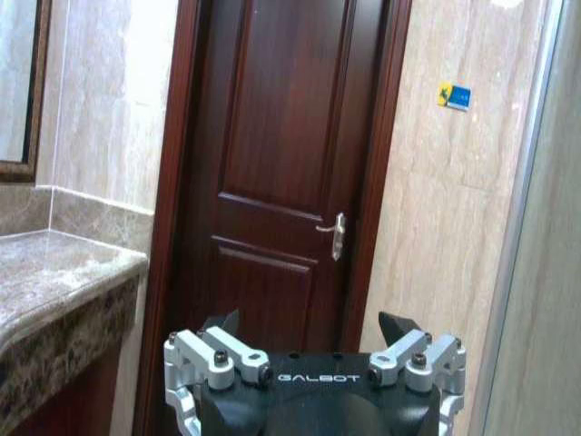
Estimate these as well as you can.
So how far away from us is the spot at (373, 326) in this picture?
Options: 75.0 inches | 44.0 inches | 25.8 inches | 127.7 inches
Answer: 44.0 inches
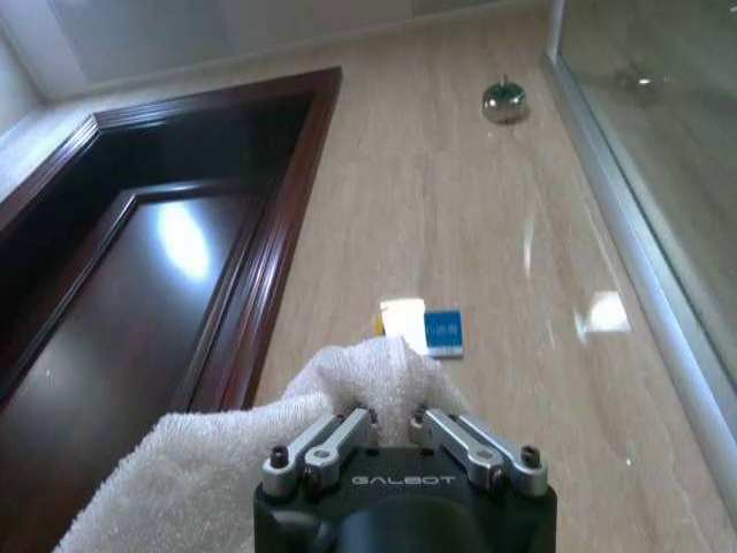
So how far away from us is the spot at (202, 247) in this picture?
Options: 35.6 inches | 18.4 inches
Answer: 35.6 inches
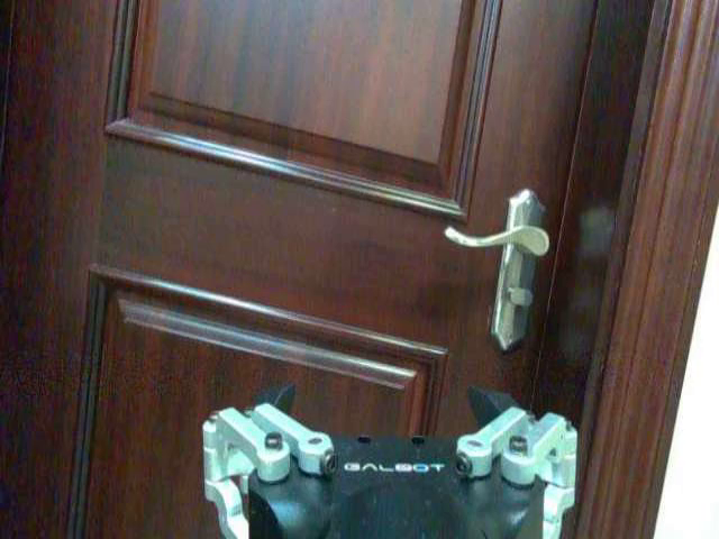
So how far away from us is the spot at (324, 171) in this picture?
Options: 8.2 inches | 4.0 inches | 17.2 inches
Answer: 17.2 inches
